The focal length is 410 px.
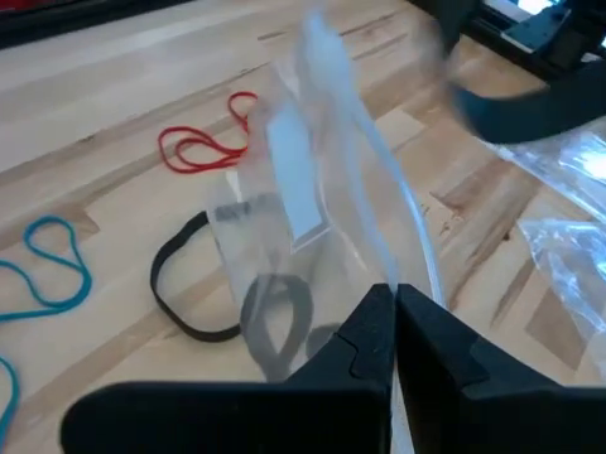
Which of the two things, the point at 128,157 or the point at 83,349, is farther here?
the point at 128,157

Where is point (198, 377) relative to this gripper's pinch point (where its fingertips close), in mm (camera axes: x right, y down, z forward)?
(-80, 68, 135)

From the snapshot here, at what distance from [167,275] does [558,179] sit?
375 millimetres

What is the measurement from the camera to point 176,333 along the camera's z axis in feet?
0.842

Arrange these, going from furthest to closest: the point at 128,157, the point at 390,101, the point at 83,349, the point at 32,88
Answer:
the point at 390,101
the point at 32,88
the point at 128,157
the point at 83,349

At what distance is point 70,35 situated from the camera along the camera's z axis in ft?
1.393

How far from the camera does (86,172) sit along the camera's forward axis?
324 mm

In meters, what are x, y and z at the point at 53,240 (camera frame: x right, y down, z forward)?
(-0.164, 0.009, 0.285)

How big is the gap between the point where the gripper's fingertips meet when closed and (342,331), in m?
0.036

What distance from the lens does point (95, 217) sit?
0.300 meters

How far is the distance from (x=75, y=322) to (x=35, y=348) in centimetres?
2.2

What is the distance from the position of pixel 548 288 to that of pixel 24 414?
13.98 inches

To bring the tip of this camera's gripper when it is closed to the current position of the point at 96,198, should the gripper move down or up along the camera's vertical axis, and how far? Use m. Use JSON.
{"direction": "up", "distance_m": 0.041}

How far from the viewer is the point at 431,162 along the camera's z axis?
1.257ft

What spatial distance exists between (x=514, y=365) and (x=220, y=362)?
0.215m

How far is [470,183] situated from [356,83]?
16.7 cm

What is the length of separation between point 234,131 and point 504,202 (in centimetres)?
25.5

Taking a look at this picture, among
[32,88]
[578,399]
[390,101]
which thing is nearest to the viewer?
[578,399]

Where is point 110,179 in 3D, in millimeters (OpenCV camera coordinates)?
(-144, -36, 323)

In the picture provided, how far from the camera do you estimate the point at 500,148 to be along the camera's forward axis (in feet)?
1.338

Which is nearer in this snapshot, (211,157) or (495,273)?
(495,273)

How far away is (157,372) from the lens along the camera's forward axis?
0.793ft

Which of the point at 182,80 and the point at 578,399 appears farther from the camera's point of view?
the point at 182,80

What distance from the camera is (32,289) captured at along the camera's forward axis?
262mm

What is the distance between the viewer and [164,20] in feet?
1.525

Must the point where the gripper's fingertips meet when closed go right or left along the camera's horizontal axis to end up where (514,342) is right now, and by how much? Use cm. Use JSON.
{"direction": "right", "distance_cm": 13.1}

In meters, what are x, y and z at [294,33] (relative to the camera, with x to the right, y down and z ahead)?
(-0.008, -0.229, 0.486)
